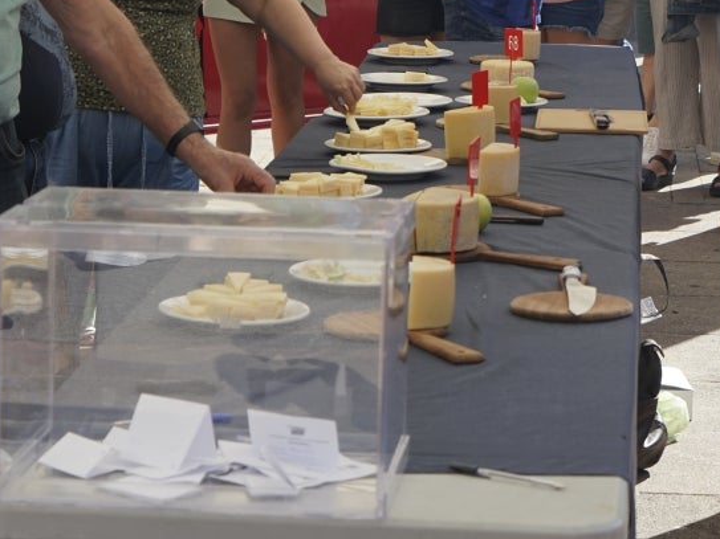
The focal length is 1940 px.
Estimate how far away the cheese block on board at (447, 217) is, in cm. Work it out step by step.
Endpoints: (447, 187), (447, 255)
Actual span ≈ 12.8 cm
Span in the image = 255 − 187 = 68 px
Depth = focal length × actual span ÷ span in the image = 1940 × 12.8 ÷ 68 = 365.2 cm
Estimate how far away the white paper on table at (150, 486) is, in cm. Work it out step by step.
Endpoints: (99, 488), (202, 487)
Actual span ≈ 12.9 cm
Span in the image = √((202 − 99)² + (488 − 487)²) = 103 px
Depth = focal length × actual span ÷ span in the image = 1940 × 12.9 ÷ 103 = 243.0 cm
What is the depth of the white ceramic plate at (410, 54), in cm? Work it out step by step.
Endpoints: (368, 57), (452, 50)
Actual span ≈ 27.4 cm
Span in the image = √((452 − 368)² + (57 − 50)²) = 84 px
Depth = focal length × actual span ÷ span in the image = 1940 × 27.4 ÷ 84 = 632.8 cm
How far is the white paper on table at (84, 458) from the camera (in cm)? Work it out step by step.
Endpoints: (47, 449), (119, 469)
Actual span ≈ 9.6 cm
Span in the image = √((119 − 47)² + (469 − 449)²) = 75 px
Depth = focal length × actual span ÷ span in the image = 1940 × 9.6 ÷ 75 = 248.3 cm
